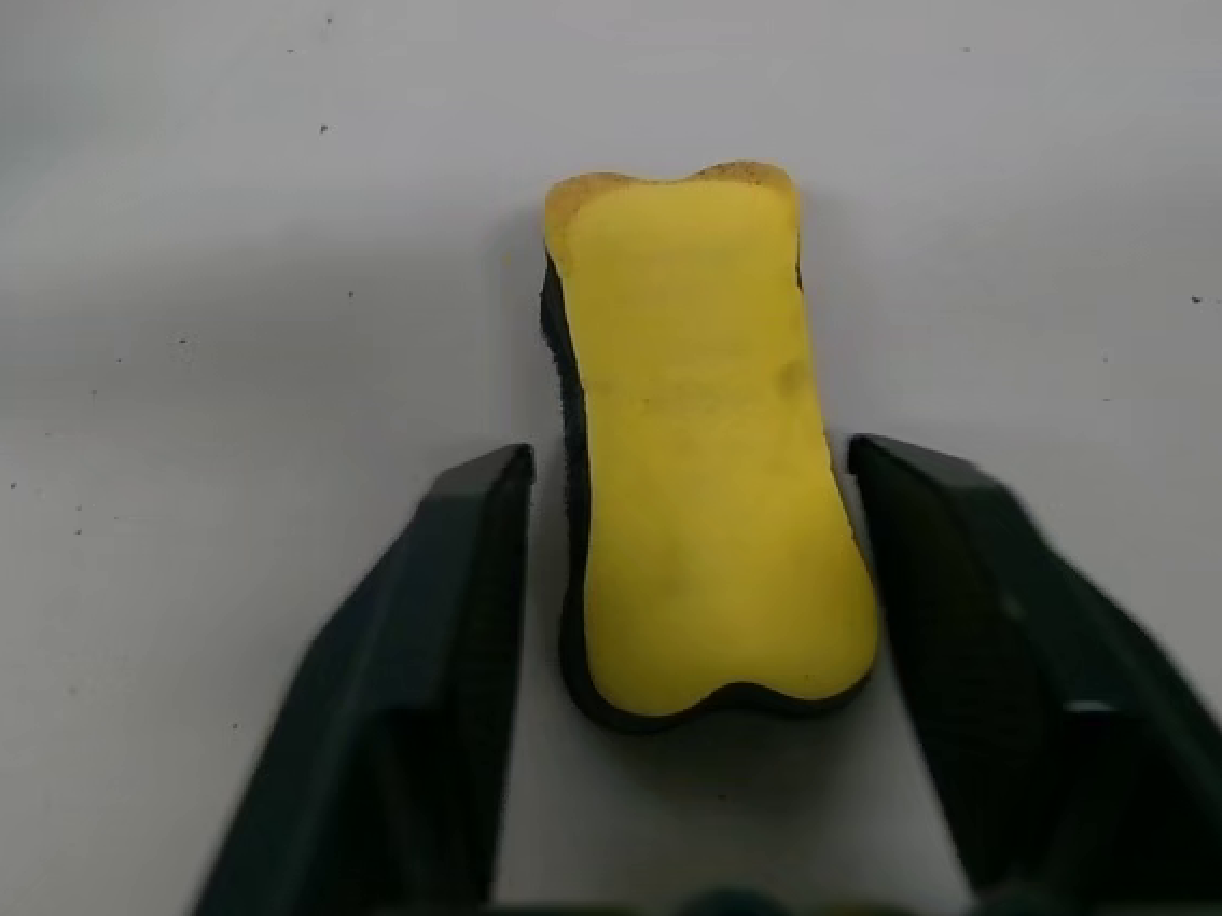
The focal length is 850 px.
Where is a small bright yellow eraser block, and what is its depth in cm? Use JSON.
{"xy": [723, 591], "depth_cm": 8.8}
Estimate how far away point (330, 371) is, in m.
0.121
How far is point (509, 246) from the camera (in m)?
0.129
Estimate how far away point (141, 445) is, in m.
0.118
